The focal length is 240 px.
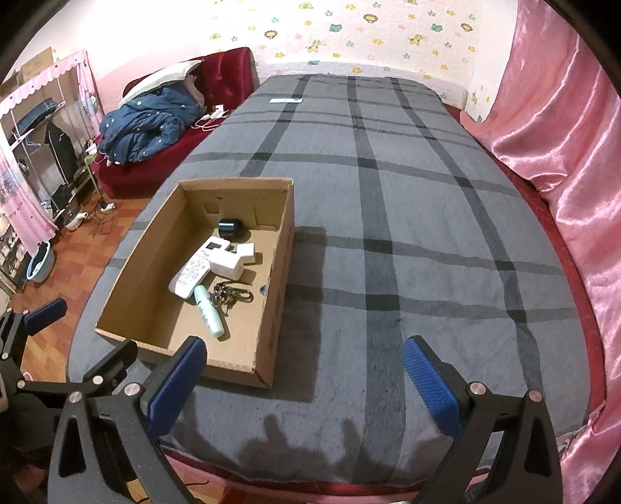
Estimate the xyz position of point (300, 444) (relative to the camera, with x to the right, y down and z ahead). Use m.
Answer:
(-0.007, 0.213, 0.233)

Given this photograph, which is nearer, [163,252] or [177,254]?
[163,252]

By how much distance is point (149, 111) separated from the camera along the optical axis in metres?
1.013

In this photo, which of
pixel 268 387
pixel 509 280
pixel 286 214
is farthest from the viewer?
pixel 509 280

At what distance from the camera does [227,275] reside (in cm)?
37.1

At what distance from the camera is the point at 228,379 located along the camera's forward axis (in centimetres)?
23.4

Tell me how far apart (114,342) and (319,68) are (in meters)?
1.866

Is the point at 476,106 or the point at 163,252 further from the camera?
the point at 476,106

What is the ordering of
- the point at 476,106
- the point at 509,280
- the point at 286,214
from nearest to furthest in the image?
the point at 286,214 < the point at 509,280 < the point at 476,106

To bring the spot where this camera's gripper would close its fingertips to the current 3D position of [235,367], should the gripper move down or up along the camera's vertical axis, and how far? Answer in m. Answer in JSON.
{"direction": "down", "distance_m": 0.050}

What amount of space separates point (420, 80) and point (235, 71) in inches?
52.50

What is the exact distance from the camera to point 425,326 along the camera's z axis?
1.085ft

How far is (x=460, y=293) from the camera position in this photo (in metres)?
0.360

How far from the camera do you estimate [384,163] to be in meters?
0.605

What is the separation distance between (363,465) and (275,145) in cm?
79.3

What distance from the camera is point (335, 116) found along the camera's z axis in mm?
841

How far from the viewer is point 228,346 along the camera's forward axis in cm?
31.6

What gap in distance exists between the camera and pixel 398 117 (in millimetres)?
866

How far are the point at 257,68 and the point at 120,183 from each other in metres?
1.341

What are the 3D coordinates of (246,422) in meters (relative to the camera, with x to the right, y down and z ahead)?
(-0.074, 0.192, 0.247)

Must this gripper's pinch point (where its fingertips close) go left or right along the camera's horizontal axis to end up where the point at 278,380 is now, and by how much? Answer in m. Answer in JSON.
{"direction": "left", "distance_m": 0.038}

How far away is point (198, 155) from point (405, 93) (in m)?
1.270

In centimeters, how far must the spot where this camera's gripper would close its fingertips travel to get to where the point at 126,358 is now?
12.6

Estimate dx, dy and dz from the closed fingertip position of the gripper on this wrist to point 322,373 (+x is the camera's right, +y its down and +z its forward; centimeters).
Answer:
(2.1, 10.2, 16.6)

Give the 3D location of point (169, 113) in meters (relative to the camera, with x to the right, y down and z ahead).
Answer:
(-0.874, -0.995, 1.103)

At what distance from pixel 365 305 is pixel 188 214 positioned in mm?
363

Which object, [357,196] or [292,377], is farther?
[357,196]
